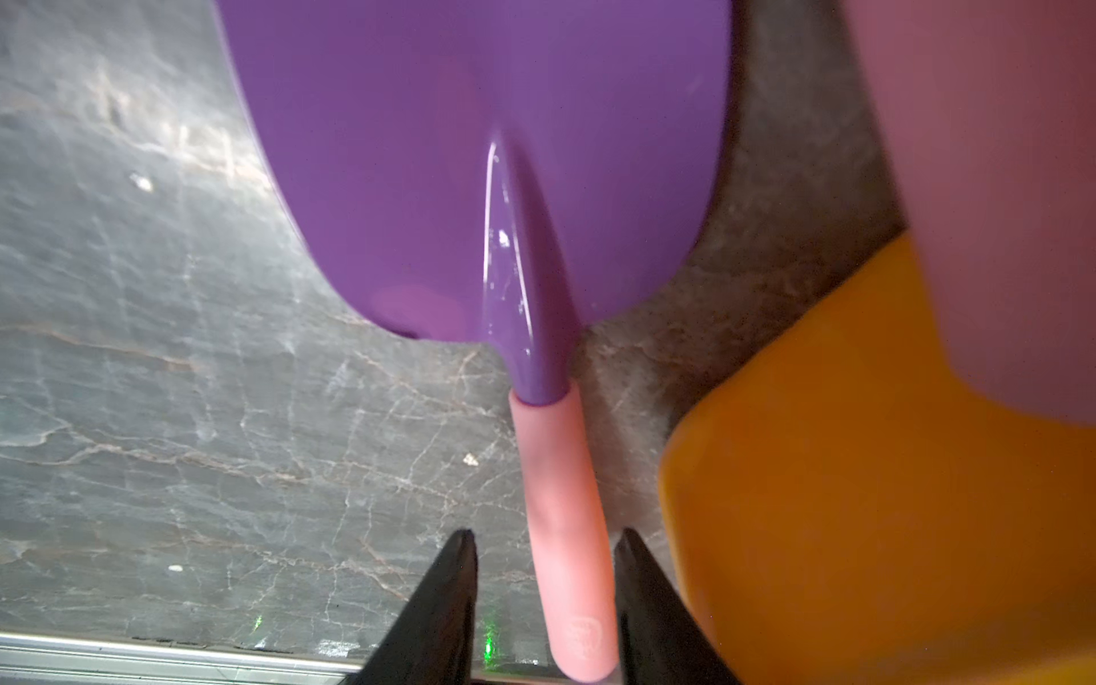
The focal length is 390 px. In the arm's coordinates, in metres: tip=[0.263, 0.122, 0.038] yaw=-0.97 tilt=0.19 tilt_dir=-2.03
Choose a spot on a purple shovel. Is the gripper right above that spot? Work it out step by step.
Purple shovel: at (492, 141)
Where the gripper would land: (539, 511)
Offset right in the picture ≈ -0.008 m
Offset up in the picture ≈ 0.083 m
Picture right, in the arm's axes = (cos(yaw), sin(yaw)) = (cos(-0.97), sin(-0.97)) = (0.565, -0.825)
Picture up, in the arm's axes = (-sin(yaw), cos(yaw)) = (0.825, 0.565)
Move = offset right * picture right + offset up * picture up = -0.008 * (0.565, -0.825) + 0.083 * (0.825, 0.565) = (0.064, 0.053) m
Goal = tip + move = (0.263, 0.122) + (0.064, 0.053) = (0.327, 0.175) m
Distance to move = sqrt(0.064^2 + 0.053^2) = 0.083 m
Lined up (within 0.02 m)? 0.083 >= 0.02, so no
